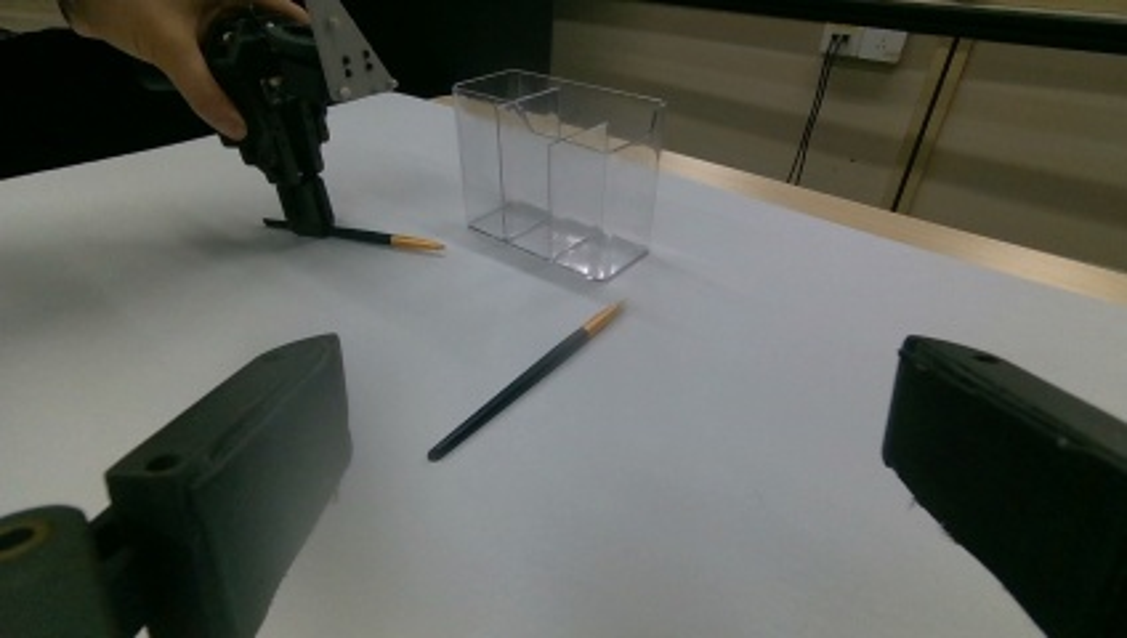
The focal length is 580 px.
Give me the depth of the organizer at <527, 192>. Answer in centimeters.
36.2 cm
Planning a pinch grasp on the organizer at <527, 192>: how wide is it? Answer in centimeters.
13.2 cm
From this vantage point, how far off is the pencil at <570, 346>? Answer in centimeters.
30.3 cm
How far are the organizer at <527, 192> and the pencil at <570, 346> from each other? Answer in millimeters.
114 mm
